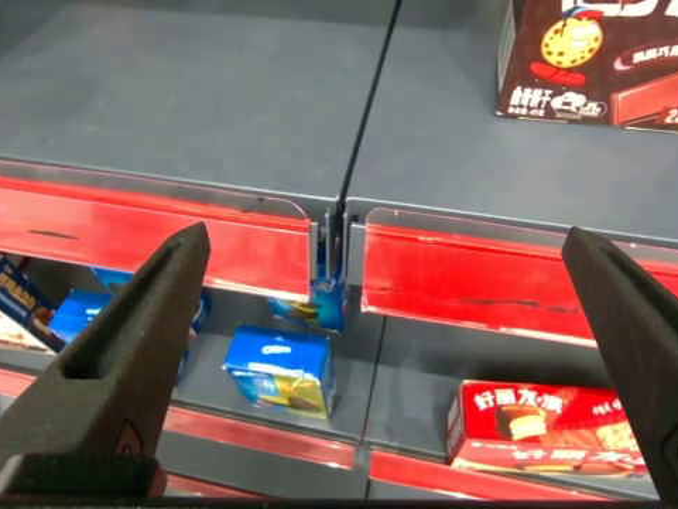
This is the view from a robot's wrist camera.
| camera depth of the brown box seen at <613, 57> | 17.8 cm. |
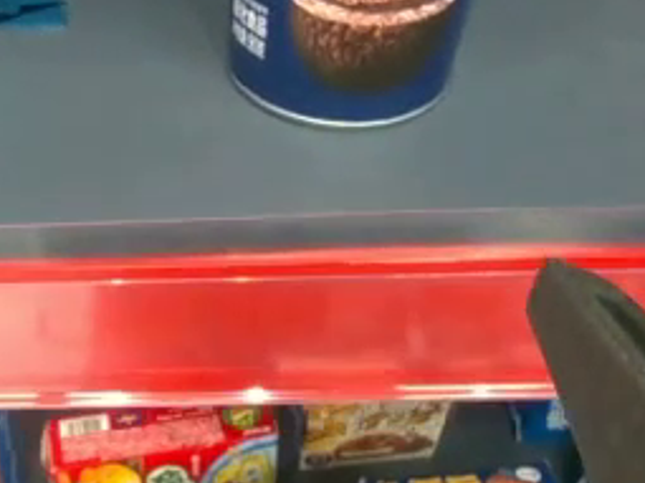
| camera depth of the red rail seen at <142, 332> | 20.6 cm. |
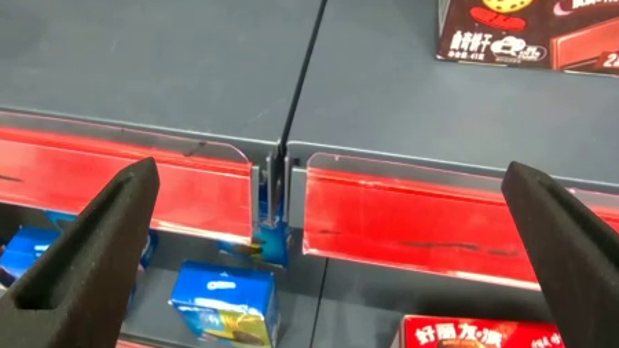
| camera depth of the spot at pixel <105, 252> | 8.7 cm. |
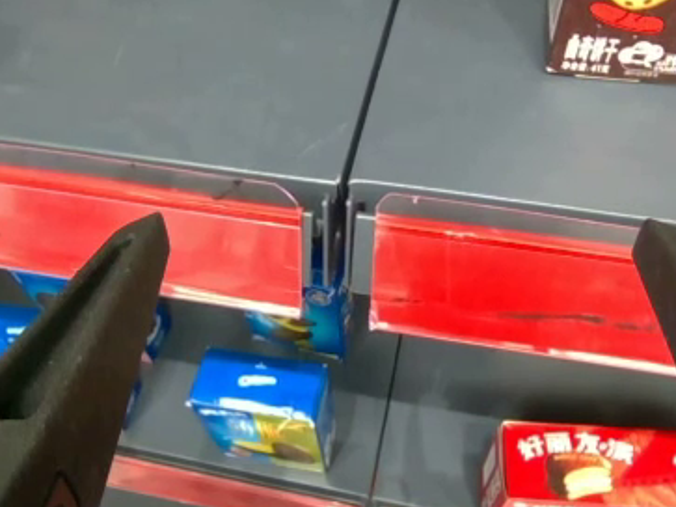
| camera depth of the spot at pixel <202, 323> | 64.6 cm. |
